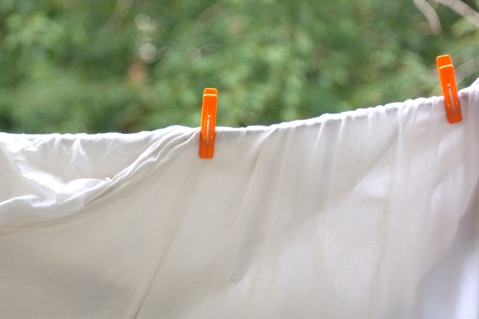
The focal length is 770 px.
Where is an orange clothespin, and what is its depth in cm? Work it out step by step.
Position in the image: (208, 123)
Endpoints: (205, 158), (211, 88)
Size in pixels = sqrt((211 - 205)^2 + (158 - 88)^2) = 70 px
Physical size ≈ 7.4 cm
Distance from the camera = focal length * physical size / size in pixels = 770 * 7.4 / 70 = 81.4 cm
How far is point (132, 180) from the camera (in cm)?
81.6
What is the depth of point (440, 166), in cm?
83.6
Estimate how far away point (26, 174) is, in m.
0.827
